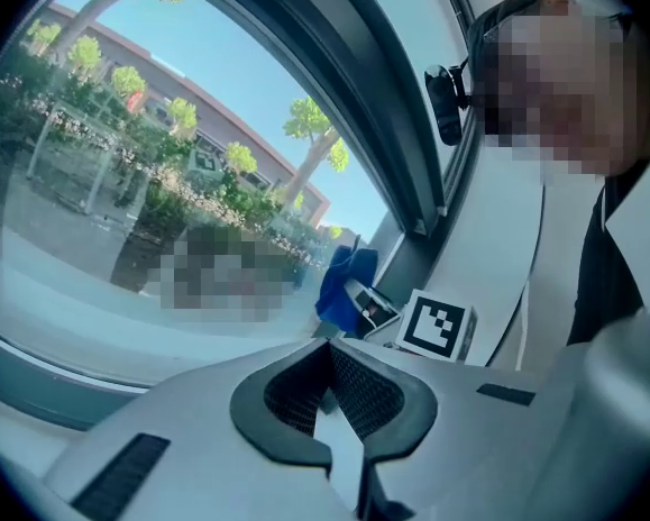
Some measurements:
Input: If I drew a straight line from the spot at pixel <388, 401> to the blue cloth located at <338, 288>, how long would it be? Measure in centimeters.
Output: 21 cm
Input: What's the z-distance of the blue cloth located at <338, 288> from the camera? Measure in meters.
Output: 0.27 m
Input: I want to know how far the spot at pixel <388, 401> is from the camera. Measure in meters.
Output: 0.06 m
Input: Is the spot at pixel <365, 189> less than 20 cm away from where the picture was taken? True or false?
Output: false
